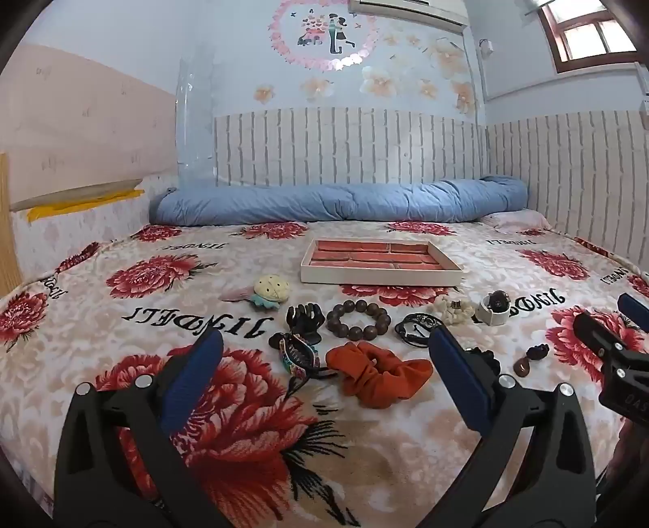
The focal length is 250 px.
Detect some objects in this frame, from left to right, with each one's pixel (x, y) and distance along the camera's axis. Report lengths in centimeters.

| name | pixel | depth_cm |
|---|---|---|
| black hair claw clip | [305, 321] | 31.2 |
| orange scrunchie | [377, 377] | 19.8 |
| brown bead bracelet | [383, 320] | 34.6 |
| white ring box | [483, 313] | 34.0 |
| black hair tie | [488, 356] | 22.8 |

